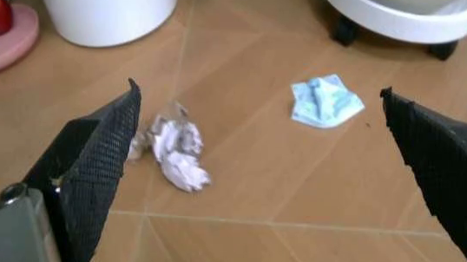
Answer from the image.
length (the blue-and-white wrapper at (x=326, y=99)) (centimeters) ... 15
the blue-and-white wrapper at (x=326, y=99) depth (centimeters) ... 58
